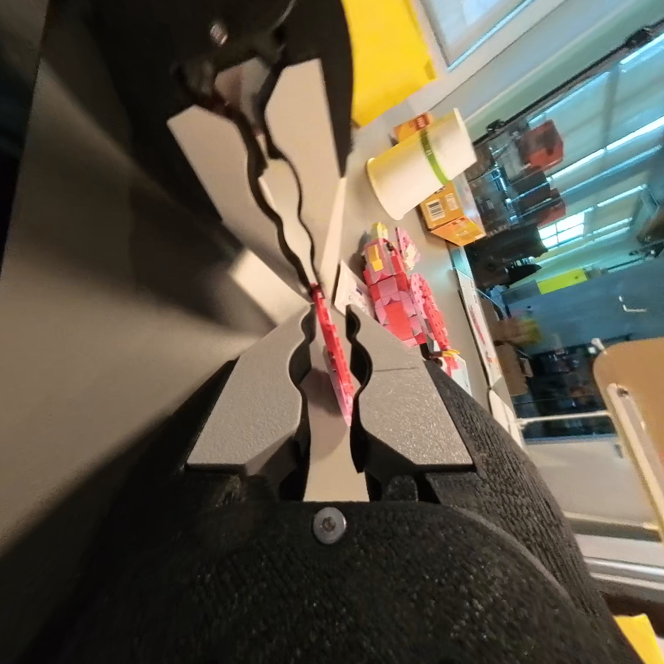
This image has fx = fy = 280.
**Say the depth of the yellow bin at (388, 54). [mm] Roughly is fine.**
289 mm

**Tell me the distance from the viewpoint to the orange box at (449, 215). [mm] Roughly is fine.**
467 mm

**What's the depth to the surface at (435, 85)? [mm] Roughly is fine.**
2804 mm

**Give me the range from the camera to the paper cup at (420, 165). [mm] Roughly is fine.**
326 mm

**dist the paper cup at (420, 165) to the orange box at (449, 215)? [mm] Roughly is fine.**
168 mm

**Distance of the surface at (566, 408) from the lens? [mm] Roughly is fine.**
3530 mm

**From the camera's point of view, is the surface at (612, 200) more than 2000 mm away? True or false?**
True

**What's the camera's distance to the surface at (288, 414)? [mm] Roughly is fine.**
76 mm

